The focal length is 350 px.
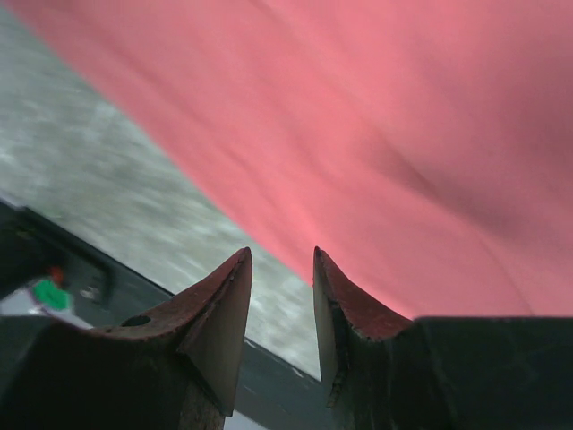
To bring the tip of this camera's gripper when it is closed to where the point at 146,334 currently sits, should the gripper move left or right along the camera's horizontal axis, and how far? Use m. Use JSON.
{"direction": "left", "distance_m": 0.019}

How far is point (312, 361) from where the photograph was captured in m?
0.319

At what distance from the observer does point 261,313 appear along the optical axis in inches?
12.29

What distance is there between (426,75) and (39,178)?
1.150 ft

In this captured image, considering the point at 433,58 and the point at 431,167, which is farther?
the point at 431,167

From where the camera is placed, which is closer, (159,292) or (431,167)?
(431,167)

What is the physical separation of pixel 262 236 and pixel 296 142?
0.082m

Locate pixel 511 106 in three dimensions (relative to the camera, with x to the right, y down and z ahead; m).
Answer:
(0.109, -0.054, 0.174)

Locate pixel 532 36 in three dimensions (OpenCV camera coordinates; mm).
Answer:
(109, -81, 159)

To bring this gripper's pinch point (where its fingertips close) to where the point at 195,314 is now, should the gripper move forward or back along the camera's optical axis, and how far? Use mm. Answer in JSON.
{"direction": "back", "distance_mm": 69}

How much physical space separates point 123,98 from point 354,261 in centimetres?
20.5

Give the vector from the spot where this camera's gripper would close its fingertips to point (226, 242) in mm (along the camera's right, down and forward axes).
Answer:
(-50, 5, 138)

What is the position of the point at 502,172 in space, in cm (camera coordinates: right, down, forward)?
(11.4, -2.2, 19.0)

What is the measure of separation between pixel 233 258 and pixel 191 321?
5.7 cm

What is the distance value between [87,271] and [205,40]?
0.275 metres

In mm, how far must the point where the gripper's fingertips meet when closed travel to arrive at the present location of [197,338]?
79

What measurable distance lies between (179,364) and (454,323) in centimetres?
4.9

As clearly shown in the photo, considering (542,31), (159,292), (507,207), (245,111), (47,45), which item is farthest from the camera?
(159,292)

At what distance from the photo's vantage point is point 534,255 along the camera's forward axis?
20.5cm

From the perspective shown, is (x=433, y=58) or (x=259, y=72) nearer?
(x=433, y=58)

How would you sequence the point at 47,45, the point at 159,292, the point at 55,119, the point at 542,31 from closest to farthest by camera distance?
the point at 542,31 → the point at 47,45 → the point at 55,119 → the point at 159,292

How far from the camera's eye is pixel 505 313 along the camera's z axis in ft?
0.751

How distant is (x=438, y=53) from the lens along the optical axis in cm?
17.5

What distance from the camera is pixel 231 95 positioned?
8.82 inches

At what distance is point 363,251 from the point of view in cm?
24.4

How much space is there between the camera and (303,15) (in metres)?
0.188

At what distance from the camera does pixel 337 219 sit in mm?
240
